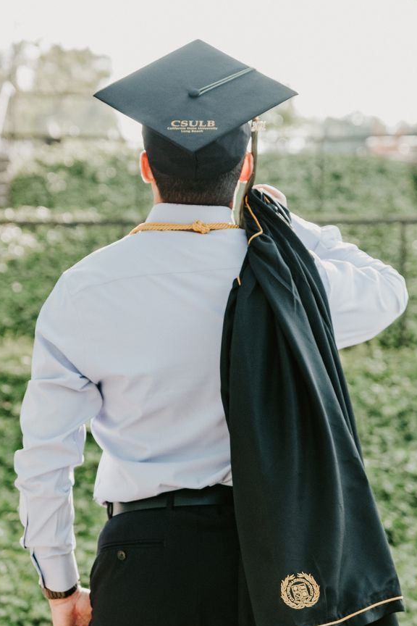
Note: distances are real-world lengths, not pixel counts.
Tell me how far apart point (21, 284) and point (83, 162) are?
177 inches

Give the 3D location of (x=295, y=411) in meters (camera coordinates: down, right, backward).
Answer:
(0.18, 0.16, -1.65)

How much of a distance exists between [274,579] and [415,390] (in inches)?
225

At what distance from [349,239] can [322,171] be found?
3876 mm

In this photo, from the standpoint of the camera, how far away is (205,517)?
178 centimetres

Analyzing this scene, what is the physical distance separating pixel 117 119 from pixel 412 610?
44231 millimetres

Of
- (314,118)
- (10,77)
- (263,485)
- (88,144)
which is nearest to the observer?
(263,485)

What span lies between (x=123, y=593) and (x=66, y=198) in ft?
36.4

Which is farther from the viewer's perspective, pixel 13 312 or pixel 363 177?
pixel 363 177

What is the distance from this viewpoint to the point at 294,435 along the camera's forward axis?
1634 millimetres

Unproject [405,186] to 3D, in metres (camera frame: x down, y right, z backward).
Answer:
(-1.87, 2.91, -13.14)

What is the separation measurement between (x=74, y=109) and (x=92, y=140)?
45954 millimetres

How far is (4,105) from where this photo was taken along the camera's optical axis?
17.1 meters

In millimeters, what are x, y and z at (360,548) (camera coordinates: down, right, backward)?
(453, 291, -1693)

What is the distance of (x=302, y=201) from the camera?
1245 centimetres

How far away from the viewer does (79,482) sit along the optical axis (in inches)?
235

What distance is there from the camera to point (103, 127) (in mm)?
60827

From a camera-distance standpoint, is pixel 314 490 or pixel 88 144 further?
pixel 88 144

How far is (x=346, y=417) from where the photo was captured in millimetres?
1773

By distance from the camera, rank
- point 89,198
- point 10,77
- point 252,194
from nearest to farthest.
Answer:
point 252,194, point 89,198, point 10,77

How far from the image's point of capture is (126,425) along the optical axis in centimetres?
183

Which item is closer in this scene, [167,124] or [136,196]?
[167,124]

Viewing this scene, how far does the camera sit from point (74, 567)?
6.63 ft
